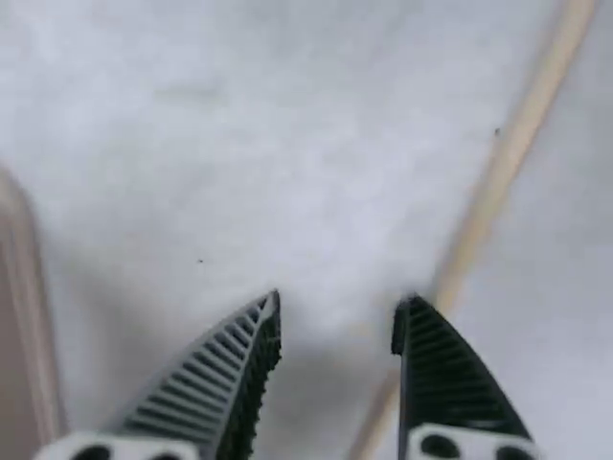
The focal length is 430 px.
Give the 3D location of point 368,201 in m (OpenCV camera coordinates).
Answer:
(0.016, -0.007, 0.114)

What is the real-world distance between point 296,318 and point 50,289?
0.237ft

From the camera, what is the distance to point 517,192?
112 millimetres

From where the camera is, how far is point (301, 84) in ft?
0.328

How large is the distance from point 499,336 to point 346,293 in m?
0.050

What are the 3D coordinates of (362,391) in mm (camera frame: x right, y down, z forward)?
(19, 54, 145)

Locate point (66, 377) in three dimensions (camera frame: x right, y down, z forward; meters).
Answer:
(-0.078, 0.048, 0.142)

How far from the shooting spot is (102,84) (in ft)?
0.330

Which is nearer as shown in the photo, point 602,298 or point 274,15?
point 274,15

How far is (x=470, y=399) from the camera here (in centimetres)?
8.6

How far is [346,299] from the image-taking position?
5.05 inches

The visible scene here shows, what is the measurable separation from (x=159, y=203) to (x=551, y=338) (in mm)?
123

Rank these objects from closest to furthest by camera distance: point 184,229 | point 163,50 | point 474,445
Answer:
1. point 474,445
2. point 163,50
3. point 184,229

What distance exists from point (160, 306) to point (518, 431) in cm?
9.8

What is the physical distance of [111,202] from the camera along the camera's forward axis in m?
0.114

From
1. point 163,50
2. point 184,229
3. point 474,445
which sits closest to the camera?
point 474,445

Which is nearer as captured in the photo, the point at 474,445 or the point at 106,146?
the point at 474,445

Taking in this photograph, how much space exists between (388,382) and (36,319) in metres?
0.111

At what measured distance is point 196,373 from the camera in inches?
3.71

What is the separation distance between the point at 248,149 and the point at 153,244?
0.128 feet

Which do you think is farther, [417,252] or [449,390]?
[417,252]

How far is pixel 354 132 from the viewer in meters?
0.105

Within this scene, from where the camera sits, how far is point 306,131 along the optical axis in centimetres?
10.5
